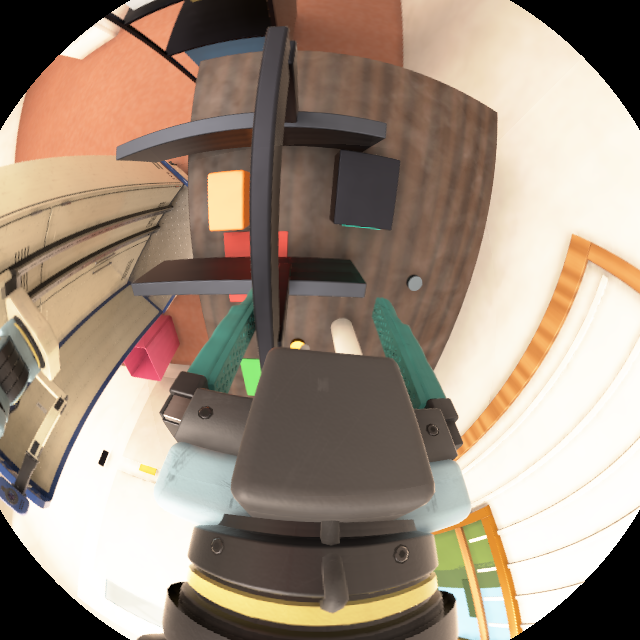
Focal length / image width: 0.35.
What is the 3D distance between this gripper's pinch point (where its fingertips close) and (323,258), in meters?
0.187

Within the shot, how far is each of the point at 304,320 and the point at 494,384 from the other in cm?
53.5

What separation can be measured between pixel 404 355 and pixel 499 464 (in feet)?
2.066

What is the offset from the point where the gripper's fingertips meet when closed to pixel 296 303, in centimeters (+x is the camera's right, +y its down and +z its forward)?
(-4.1, -1.3, 21.3)

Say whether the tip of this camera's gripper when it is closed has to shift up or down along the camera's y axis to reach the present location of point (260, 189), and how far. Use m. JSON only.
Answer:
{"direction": "up", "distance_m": 0.040}

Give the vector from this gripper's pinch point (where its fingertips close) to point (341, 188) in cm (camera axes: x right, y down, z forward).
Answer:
(2.5, -14.7, 7.5)

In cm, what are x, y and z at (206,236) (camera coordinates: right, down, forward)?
(-17.8, -13.1, 30.4)

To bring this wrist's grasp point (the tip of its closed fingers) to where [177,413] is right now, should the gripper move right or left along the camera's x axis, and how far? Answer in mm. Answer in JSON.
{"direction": "left", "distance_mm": 48}

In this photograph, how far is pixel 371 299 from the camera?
1.271 ft

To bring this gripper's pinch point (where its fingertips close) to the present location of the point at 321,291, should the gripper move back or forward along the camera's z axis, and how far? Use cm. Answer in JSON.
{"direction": "forward", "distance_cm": 9.5}

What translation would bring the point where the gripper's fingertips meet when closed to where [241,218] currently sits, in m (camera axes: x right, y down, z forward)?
(-0.101, -0.114, 0.085)

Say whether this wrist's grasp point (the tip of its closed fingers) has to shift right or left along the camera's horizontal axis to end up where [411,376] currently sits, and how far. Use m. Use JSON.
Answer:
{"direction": "right", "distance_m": 0.040}

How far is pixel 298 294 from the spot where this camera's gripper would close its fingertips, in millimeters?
99

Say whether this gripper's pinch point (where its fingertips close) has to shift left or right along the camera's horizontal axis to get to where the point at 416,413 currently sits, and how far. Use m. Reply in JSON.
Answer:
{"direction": "right", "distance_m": 0.030}

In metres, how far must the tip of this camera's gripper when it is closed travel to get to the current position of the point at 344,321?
0.231

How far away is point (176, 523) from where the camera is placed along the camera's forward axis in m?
0.635

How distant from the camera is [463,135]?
229 mm

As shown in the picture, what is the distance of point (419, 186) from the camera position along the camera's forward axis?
284mm

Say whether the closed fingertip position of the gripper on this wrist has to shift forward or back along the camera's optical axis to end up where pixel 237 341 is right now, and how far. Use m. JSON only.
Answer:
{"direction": "back", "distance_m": 0.065}

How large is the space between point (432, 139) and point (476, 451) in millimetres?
774
